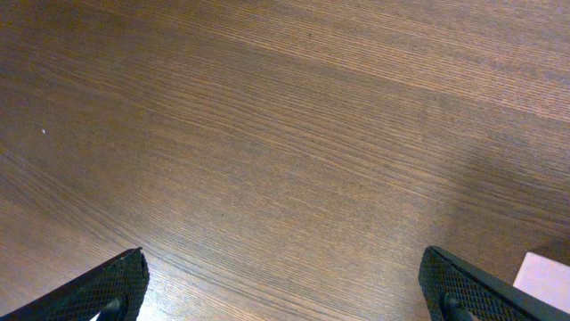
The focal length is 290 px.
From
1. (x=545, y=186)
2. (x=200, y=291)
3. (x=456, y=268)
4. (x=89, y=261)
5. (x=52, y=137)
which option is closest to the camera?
(x=456, y=268)

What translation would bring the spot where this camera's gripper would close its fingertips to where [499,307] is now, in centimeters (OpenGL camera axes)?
(4.7, 0.2, 3.3)

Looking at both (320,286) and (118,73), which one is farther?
(118,73)

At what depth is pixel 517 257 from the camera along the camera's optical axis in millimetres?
266

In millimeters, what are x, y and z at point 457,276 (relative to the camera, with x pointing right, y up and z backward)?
(45, -31, -76)

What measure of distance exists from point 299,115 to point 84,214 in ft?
0.974

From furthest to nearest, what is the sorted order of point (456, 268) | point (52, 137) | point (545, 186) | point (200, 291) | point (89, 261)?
point (52, 137), point (89, 261), point (200, 291), point (545, 186), point (456, 268)

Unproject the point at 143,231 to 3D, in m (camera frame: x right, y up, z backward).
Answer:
(-0.170, -0.084, -0.343)

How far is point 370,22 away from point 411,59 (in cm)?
5.9

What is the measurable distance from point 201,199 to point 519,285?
0.320m

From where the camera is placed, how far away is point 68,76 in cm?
38.2

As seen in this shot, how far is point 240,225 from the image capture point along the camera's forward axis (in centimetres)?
32.1

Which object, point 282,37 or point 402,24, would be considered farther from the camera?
point 282,37

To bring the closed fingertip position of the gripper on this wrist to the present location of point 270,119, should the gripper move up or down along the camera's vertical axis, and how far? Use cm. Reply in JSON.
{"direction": "up", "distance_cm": 8.1}

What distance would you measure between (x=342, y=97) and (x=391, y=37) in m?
0.081

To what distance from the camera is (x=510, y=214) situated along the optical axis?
270mm

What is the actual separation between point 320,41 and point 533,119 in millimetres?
223

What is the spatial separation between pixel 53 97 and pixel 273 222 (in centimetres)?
34.2

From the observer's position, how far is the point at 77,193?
365 millimetres

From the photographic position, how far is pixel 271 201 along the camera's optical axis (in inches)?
12.43

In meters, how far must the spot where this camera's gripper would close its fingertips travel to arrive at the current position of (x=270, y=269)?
0.231

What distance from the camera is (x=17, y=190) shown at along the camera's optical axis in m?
0.384

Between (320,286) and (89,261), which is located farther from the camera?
(89,261)

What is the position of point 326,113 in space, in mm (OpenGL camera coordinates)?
(43, 51, -311)

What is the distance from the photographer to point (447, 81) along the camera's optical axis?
289mm

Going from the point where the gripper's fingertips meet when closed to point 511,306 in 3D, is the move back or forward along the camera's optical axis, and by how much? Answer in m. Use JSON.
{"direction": "back", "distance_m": 0.036}

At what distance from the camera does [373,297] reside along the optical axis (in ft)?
0.945
